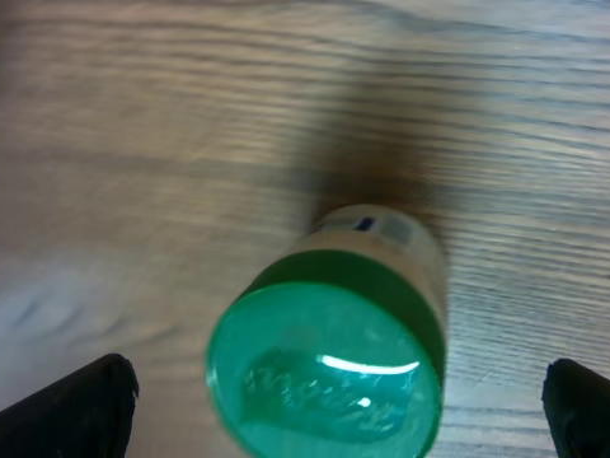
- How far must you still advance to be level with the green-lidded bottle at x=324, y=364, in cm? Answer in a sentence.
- Looking down the gripper's axis, the fingertips are behind the green-lidded bottle at x=324, y=364 by 0.7 centimetres.
